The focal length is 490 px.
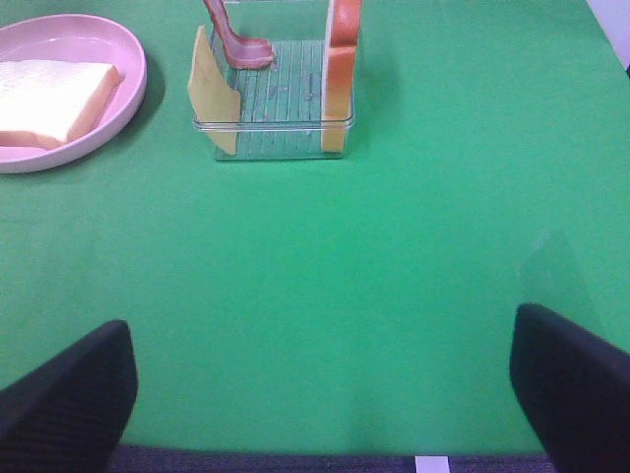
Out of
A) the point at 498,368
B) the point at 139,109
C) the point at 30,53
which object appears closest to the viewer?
the point at 498,368

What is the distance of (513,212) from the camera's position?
1.268 ft

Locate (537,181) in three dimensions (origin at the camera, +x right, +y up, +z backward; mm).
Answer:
(181, 30, -402)

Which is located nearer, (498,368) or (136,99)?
(498,368)

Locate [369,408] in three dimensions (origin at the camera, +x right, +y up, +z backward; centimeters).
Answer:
(3.4, -11.8, -30.8)

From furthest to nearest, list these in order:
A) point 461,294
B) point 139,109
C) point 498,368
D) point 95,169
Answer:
1. point 139,109
2. point 95,169
3. point 461,294
4. point 498,368

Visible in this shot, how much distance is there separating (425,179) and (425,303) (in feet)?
0.364

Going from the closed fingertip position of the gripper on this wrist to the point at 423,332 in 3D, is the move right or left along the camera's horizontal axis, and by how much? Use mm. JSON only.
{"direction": "right", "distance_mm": 73}

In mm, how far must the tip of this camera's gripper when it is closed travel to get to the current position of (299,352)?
217

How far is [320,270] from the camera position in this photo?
0.364 meters

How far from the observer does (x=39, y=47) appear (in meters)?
0.517

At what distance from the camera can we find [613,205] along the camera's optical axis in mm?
387

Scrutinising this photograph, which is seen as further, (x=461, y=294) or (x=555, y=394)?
(x=461, y=294)

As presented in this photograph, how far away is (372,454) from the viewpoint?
0.294 meters

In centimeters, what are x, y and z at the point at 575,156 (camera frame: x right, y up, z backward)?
(21.8, 5.3, -41.6)

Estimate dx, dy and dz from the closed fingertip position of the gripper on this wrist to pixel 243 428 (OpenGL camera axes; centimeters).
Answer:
(-4.4, -9.7, -18.4)

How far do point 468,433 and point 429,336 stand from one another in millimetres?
62

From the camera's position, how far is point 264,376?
32.2 cm

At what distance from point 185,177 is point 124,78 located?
0.468ft

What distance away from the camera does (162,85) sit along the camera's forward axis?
483 mm

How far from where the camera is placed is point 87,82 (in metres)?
0.454

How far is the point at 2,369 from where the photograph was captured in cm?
33.0

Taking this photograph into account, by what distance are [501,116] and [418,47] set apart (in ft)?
0.388

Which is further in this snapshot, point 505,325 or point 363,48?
point 363,48

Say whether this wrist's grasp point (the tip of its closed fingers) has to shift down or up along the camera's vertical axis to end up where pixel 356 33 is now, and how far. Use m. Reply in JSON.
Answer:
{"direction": "up", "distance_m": 0.159}

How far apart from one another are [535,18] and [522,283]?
1.043ft

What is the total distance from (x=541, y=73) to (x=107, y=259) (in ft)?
1.382
